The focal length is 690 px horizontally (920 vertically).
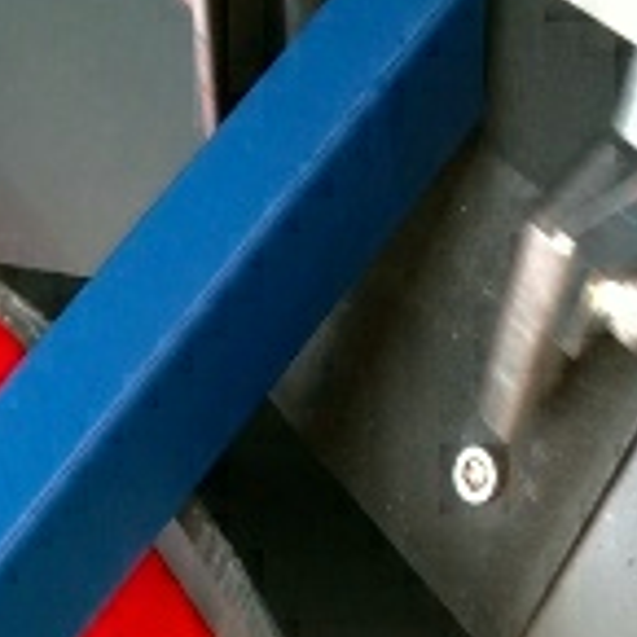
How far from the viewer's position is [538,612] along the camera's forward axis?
0.497 feet

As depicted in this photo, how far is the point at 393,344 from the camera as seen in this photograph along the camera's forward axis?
6.60 inches

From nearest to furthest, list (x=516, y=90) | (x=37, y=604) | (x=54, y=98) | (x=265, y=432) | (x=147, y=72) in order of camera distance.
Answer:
(x=37, y=604) → (x=516, y=90) → (x=265, y=432) → (x=147, y=72) → (x=54, y=98)

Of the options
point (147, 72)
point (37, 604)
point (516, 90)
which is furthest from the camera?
point (147, 72)

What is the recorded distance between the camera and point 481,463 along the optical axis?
0.150 meters

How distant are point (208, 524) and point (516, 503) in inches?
2.64

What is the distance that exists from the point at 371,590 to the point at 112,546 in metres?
0.056

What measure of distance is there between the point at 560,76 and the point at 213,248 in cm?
7.0

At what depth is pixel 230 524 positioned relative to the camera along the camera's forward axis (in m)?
0.134

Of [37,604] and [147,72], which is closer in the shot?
[37,604]

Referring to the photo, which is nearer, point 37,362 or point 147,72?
point 37,362

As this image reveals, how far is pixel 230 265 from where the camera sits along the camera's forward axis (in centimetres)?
11.6

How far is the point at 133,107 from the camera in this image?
0.762 ft

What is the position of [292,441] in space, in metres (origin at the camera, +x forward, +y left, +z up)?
(0.177, 0.007, -0.024)

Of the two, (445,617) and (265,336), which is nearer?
(265,336)

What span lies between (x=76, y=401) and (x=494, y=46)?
0.313 feet

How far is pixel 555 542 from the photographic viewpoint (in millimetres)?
144

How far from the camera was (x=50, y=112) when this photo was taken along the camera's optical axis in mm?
257

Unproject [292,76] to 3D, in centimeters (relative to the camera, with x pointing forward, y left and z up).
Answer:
(12.7, 0.5, 3.3)

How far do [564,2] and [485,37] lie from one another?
0.066 feet

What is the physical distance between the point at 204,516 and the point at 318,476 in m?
0.044

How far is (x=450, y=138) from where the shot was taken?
14.3 cm

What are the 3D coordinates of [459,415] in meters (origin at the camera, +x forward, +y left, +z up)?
(0.158, -0.032, -0.017)
